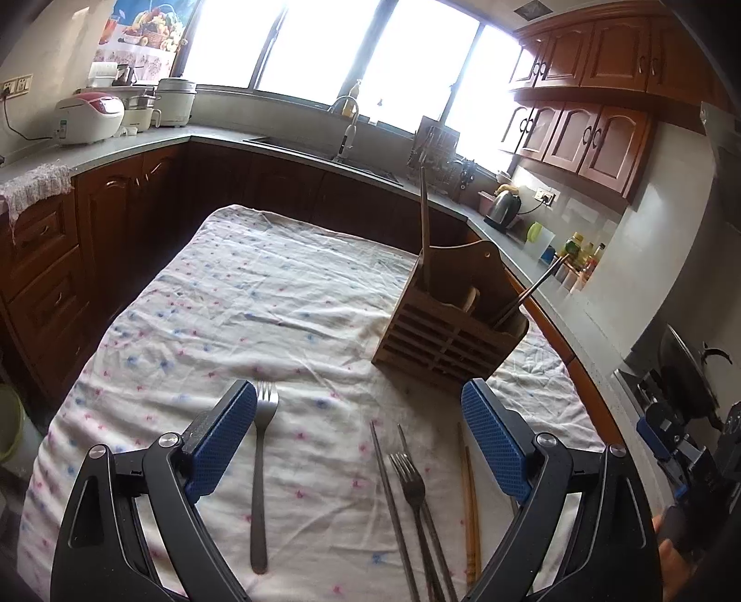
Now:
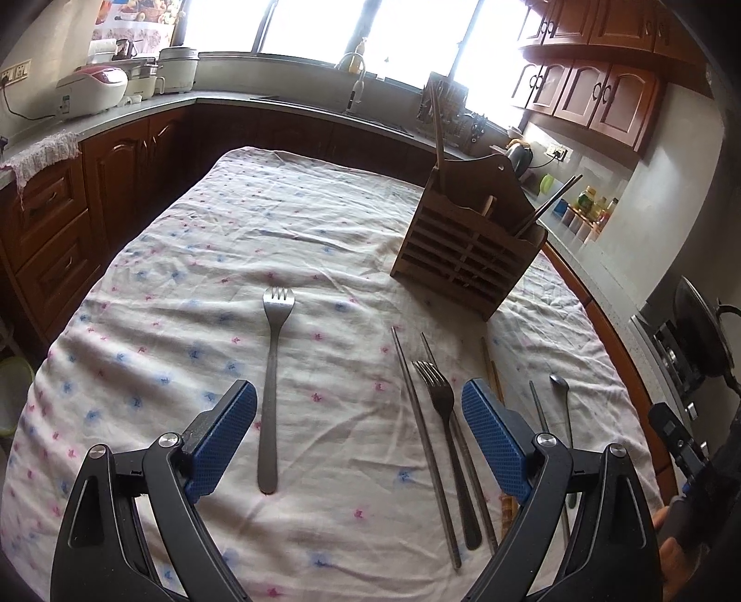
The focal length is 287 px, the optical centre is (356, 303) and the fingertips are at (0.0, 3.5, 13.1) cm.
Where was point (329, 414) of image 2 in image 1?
[312, 509]
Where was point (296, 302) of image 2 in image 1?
[280, 399]
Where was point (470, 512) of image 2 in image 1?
[436, 585]
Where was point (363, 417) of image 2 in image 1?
[341, 510]
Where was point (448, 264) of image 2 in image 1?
[429, 355]
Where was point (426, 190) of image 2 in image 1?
[410, 284]
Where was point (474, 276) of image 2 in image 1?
[454, 365]
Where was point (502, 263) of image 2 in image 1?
[481, 354]
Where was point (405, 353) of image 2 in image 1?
[382, 447]
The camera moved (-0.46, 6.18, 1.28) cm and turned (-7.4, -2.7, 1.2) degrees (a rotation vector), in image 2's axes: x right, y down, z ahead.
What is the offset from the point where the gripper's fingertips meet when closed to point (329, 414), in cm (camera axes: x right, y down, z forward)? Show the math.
Match in image 1: (312, 509)
Lens distortion: too large to triangulate
Depth by eye ≈ 19.4 cm
Right of the camera ≈ -1.9 cm
Down from the camera ≈ 7.9 cm
From the fingertips = (right, down, depth) - fingertips = (-1.9, 7.9, 19.4) - (0.0, 3.5, 13.1) = (-1.9, 4.4, 6.3) cm
Is that point where the fingertips would close? no
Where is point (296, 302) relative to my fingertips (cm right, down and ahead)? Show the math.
Match in image 1: (280, 399)
Lens distortion: too large to triangulate
Depth by eye ≈ 26.4 cm
Right of the camera = (x - centre x) × depth / focal length = (296 - 356) × 26.4 / 287 = -5.5 cm
Down from the camera = (y - centre y) × depth / focal length = (302 - 303) × 26.4 / 287 = -0.1 cm
From the fingertips = (right, down, depth) - fingertips = (-5.5, -0.1, 26.4) - (0.0, 3.5, 13.1) = (-5.5, -3.6, 13.3) cm
Is that point where the fingertips would close? no
